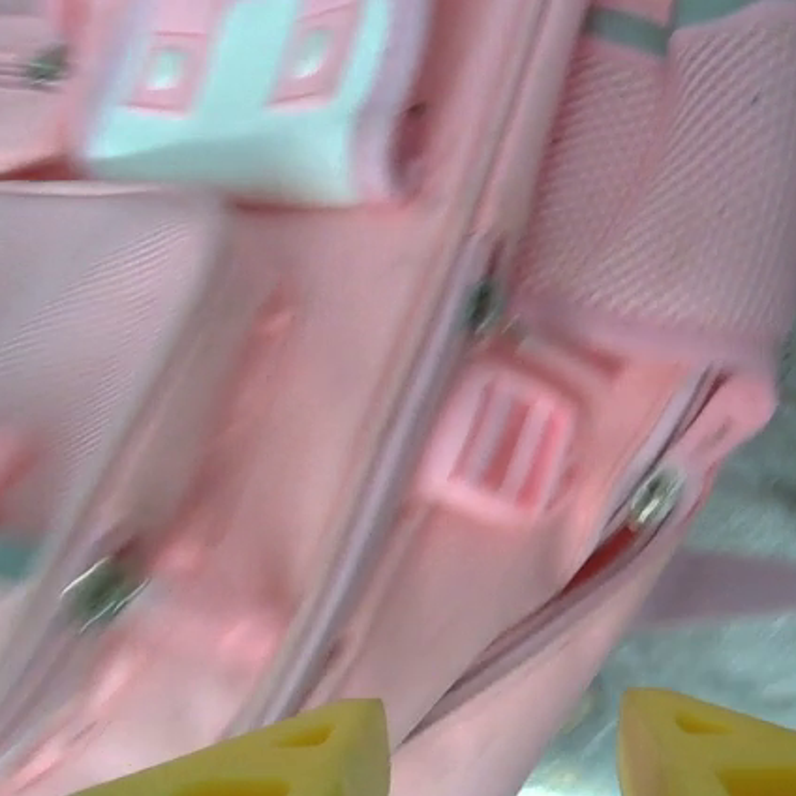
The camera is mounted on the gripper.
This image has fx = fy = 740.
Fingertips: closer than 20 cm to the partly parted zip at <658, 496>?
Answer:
Yes.
